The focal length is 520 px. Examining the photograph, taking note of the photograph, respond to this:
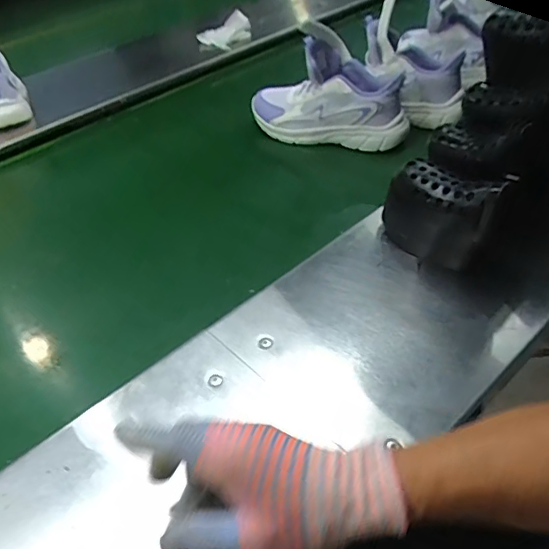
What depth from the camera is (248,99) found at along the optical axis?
882mm

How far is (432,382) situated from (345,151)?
0.454m

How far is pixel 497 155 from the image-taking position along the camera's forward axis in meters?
0.509

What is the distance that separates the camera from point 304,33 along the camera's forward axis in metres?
0.767

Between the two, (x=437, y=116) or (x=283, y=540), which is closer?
(x=283, y=540)

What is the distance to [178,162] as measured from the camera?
0.847m

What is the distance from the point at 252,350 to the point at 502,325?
239 mm

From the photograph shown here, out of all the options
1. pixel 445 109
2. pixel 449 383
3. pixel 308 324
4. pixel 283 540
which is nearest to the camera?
pixel 283 540

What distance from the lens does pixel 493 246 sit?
0.506 metres

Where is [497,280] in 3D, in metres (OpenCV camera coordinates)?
(0.230, 0.006, 0.533)

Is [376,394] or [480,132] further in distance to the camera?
[480,132]

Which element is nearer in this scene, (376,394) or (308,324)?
(376,394)

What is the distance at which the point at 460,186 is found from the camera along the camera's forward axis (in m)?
0.499

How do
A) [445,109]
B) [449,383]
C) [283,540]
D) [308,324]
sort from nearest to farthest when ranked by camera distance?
[283,540] → [449,383] → [308,324] → [445,109]

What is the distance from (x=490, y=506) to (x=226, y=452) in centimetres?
16.8

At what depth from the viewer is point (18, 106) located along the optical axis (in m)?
0.890

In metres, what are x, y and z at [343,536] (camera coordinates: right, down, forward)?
(0.042, 0.161, 0.319)

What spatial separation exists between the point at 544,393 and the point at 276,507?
0.594 metres

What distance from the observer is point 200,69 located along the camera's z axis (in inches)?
37.09

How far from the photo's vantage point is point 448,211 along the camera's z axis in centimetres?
51.1

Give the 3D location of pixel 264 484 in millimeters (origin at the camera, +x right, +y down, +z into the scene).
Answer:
(-7, 132, 325)

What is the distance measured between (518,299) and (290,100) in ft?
1.537

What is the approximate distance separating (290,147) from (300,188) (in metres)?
0.147
